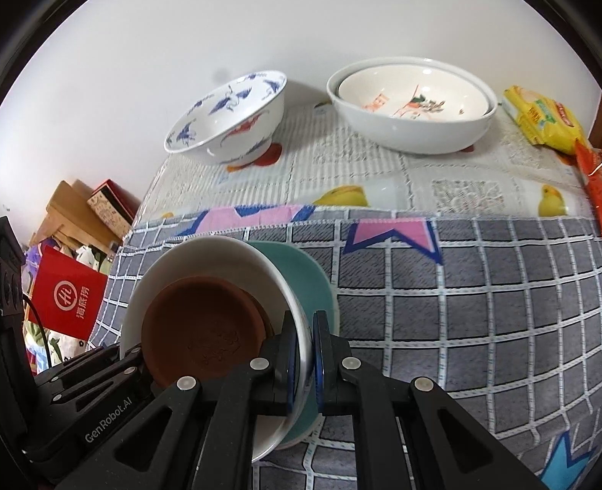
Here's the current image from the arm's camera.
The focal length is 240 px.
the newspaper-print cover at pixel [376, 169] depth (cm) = 22.6
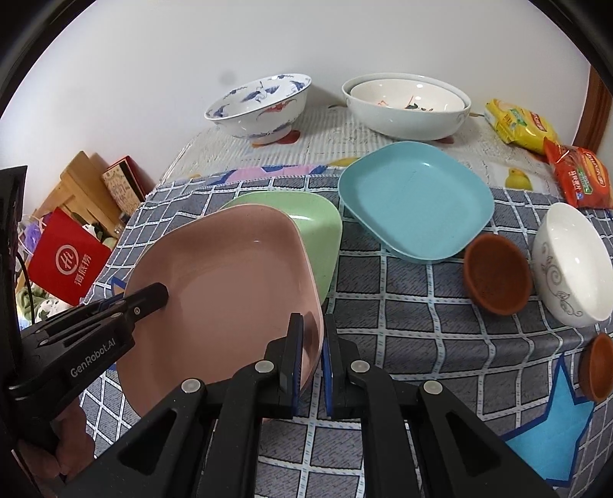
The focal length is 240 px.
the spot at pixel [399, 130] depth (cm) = 25.1
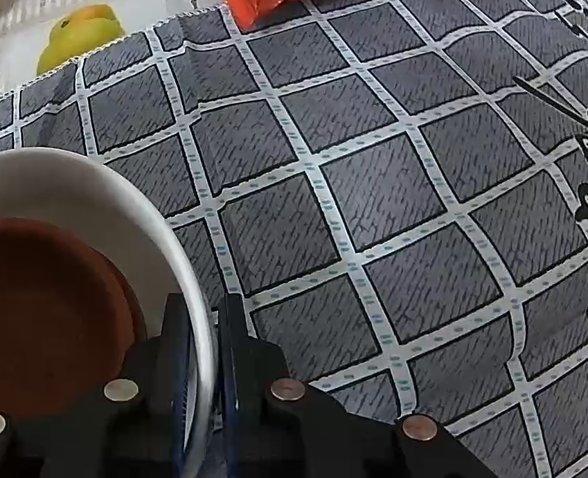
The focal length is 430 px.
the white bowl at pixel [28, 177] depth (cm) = 10.9
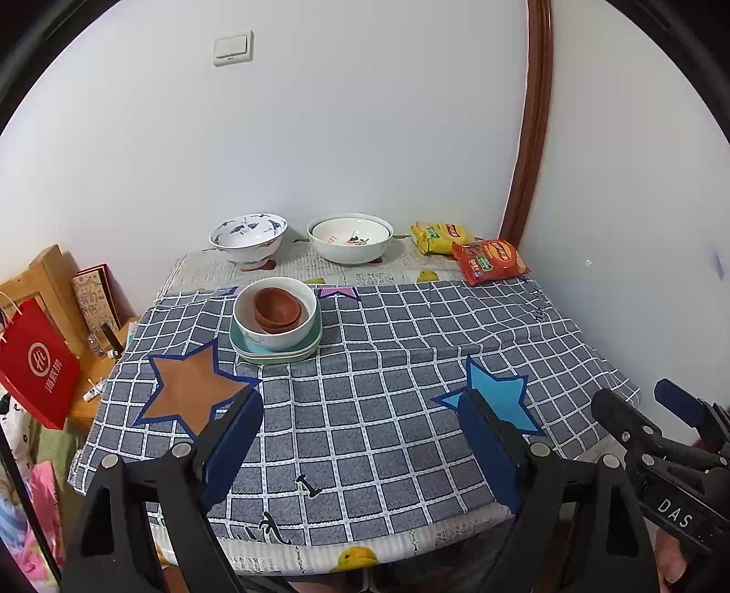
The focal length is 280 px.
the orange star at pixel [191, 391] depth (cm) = 33.3
